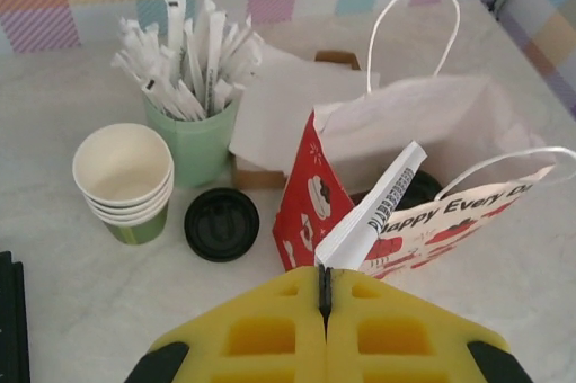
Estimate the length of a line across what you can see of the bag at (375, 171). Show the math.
Physical span ≈ 31.3 cm
Opposite edges: (278, 248), (492, 80)
Span in the image = √((492 − 278)² + (248 − 80)²) = 272 px
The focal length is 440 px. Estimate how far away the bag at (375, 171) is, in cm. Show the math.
Distance from the camera = focal length × physical span ÷ span in the image = 440 × 31.3 ÷ 272 = 50.6 cm
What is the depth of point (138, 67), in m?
0.407
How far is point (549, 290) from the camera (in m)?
0.629
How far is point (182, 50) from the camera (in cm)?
51.0
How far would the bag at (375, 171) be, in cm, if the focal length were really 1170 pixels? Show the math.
Distance from the camera = focal length × physical span ÷ span in the image = 1170 × 31.3 ÷ 272 = 134.6 cm
